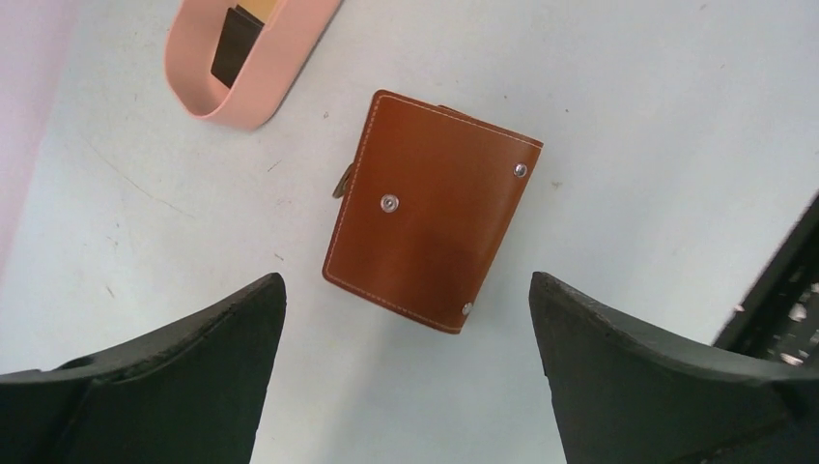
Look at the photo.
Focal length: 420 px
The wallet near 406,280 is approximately 8.8 cm in width.
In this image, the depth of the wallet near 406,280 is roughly 21.0 cm.
